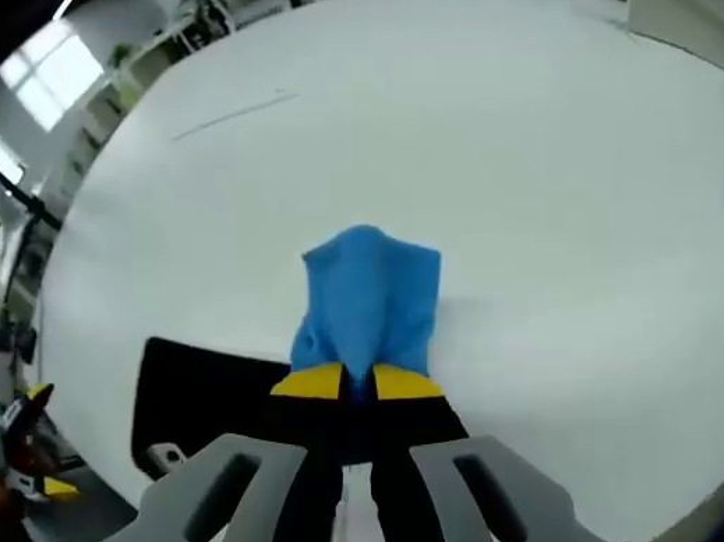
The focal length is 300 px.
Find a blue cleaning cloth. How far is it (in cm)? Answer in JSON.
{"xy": [371, 282], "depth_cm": 11.3}
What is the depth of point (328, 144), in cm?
32.4
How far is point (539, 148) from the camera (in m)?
0.240
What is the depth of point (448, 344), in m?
0.185
